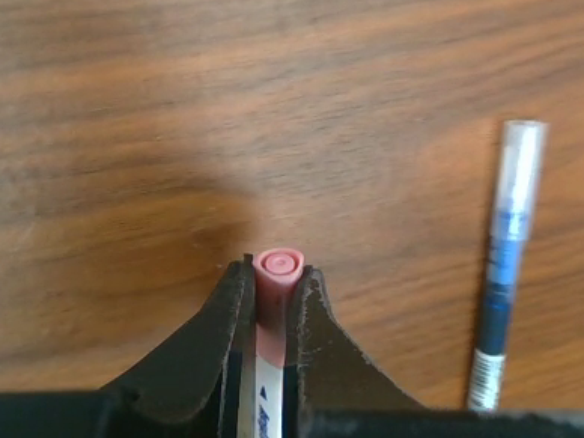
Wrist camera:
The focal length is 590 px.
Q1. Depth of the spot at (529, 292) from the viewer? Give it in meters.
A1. 0.217

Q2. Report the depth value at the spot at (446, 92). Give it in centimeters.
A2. 17.8

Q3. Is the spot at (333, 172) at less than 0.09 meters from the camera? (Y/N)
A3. N.

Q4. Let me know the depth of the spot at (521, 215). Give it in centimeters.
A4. 19.3

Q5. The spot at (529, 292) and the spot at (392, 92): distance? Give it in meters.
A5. 0.098

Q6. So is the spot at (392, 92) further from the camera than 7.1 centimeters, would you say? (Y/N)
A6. Y.

